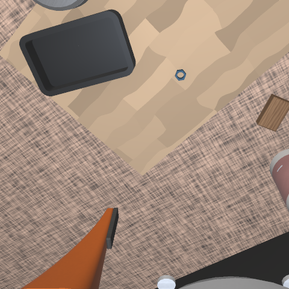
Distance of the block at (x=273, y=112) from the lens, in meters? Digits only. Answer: 0.419
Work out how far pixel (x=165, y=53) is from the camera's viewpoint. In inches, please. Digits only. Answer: 16.2
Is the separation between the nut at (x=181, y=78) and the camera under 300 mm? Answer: no
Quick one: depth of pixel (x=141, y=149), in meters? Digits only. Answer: 0.480
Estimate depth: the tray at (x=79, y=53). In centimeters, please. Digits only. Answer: 42.1
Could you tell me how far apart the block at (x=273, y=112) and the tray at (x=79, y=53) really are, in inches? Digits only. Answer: 10.6
